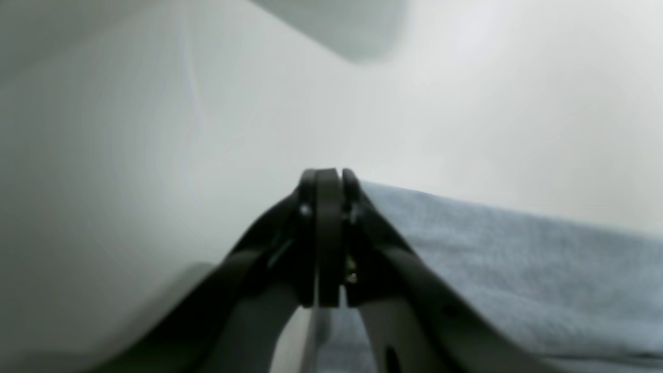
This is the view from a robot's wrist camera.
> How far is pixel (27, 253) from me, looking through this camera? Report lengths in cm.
Around 21.5 centimetres.
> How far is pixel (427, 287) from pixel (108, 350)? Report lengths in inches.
Around 9.3 inches.
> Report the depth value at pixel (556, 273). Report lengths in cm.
Around 27.3 centimetres.
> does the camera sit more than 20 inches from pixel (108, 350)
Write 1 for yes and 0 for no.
0
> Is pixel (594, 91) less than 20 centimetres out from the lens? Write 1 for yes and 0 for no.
0
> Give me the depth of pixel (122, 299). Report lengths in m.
Around 0.218 metres.
